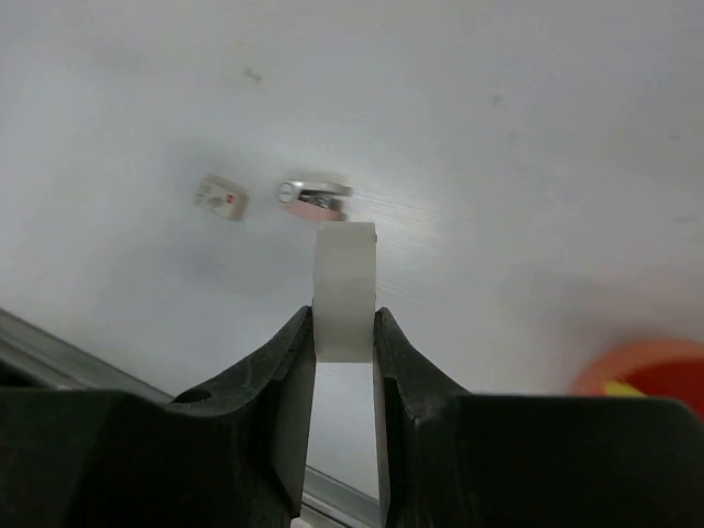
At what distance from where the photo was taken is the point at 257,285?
47.1 cm

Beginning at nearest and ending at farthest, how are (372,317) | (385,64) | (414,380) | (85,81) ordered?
(414,380), (372,317), (385,64), (85,81)

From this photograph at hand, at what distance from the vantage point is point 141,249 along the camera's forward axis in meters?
0.529

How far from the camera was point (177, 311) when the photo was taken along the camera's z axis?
1.677 ft

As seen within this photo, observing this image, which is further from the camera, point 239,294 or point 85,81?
point 85,81

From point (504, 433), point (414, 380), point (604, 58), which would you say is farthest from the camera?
point (604, 58)

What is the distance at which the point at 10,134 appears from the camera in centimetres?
61.3

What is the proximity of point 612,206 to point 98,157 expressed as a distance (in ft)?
1.928

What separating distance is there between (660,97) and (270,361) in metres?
0.383

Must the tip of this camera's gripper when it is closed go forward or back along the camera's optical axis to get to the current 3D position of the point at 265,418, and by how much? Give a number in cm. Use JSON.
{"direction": "back", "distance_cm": 10.8}

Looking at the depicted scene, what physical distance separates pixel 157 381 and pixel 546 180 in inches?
19.20

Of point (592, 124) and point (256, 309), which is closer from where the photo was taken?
point (592, 124)

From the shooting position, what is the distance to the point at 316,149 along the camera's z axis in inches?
17.44

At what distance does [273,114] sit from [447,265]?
244mm

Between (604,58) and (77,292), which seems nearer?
(604,58)

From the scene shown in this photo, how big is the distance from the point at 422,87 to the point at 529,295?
0.214 m

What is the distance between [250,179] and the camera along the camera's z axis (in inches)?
18.57

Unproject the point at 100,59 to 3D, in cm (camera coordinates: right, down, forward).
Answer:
(-33.6, -25.8, 54.8)

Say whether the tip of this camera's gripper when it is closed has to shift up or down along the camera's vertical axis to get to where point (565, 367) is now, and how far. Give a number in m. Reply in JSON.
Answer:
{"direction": "down", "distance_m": 0.072}

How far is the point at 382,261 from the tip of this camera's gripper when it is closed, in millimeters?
273

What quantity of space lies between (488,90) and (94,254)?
20.26 inches

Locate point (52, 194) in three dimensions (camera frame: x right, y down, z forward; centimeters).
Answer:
(-42.3, -9.1, 58.4)

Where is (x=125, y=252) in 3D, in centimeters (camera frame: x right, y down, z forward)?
(-29.6, -1.1, 53.8)

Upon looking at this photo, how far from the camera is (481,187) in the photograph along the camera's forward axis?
38.7 cm

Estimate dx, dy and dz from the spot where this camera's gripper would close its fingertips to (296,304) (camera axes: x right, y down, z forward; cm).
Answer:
(-6.3, 2.6, 30.5)

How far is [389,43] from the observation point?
414 millimetres

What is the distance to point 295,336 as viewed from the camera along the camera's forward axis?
0.372 ft
